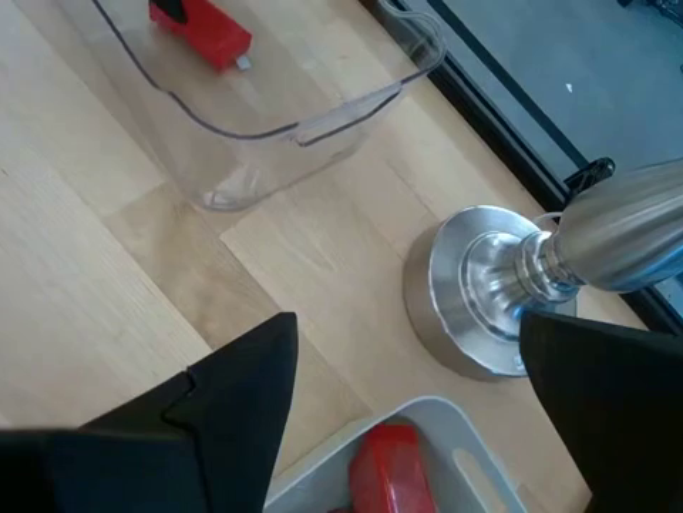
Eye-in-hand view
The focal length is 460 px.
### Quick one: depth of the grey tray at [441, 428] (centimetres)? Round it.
24

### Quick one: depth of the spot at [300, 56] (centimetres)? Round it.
37

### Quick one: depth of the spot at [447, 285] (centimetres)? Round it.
30

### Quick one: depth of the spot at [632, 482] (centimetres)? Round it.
7

